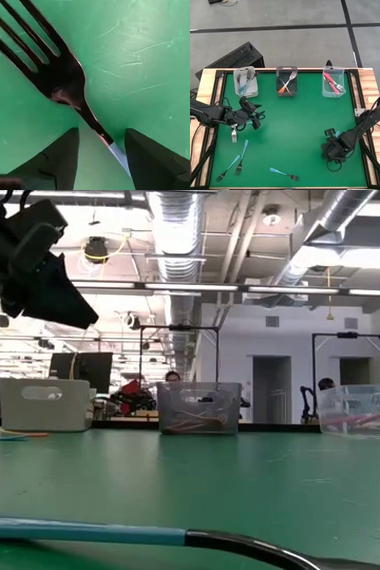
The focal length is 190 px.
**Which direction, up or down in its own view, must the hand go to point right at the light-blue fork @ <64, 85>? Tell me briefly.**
In the gripper's camera frame, the direction toward the light-blue fork @ <64, 85> is up.

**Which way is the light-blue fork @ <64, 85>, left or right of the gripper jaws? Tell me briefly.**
Relative to the gripper, the light-blue fork @ <64, 85> is on the left.

